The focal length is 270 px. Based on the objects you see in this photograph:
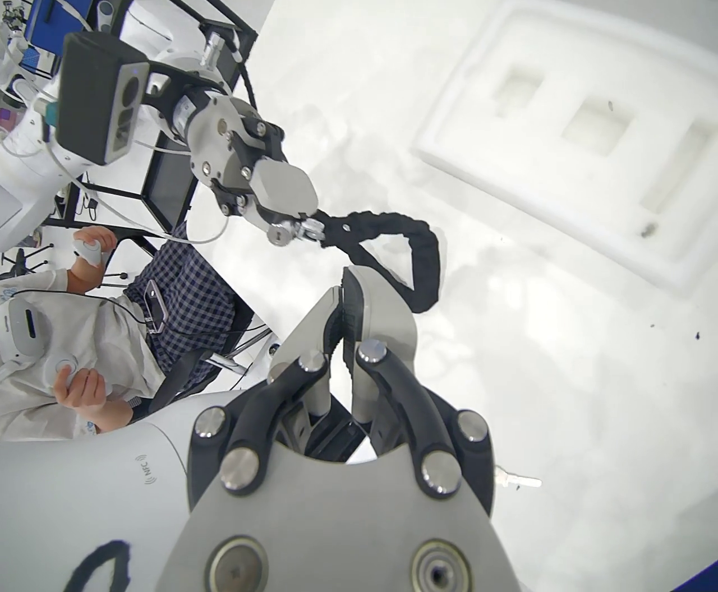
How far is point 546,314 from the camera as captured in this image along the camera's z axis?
29.7 centimetres

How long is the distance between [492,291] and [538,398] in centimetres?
13.6

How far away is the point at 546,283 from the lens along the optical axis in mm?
296

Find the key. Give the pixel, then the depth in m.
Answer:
(519, 480), 0.311 m

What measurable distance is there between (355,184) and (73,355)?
0.772 m

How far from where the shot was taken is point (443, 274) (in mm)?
354

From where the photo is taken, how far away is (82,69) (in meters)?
0.123

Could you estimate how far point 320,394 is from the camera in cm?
8.5

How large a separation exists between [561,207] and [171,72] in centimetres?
37.2

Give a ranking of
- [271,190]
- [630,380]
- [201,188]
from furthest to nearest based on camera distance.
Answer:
[201,188] > [630,380] > [271,190]

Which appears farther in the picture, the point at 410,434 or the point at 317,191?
the point at 317,191

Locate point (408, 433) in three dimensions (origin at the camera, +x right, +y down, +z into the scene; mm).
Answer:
(15, 36, 65)

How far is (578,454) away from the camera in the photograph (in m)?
0.280

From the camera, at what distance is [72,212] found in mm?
777

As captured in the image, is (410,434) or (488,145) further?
(488,145)

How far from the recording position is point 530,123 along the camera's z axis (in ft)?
0.894

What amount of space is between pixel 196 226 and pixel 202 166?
459mm

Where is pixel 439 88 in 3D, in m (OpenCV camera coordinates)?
(0.124, -0.268, 0.346)
